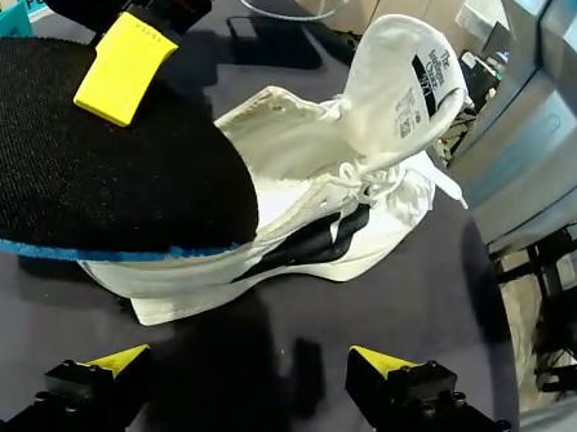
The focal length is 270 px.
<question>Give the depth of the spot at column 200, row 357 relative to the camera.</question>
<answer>~165 mm.</answer>
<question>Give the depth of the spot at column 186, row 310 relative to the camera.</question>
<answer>~169 mm.</answer>
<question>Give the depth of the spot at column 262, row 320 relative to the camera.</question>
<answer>~187 mm.</answer>
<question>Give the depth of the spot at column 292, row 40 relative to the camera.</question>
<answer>~396 mm.</answer>
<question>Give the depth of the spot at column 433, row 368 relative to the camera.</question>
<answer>~75 mm.</answer>
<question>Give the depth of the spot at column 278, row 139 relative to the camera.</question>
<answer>~165 mm.</answer>
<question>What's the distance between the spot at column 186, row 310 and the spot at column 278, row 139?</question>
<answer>~128 mm.</answer>
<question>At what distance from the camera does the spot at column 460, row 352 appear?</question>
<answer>~209 mm.</answer>
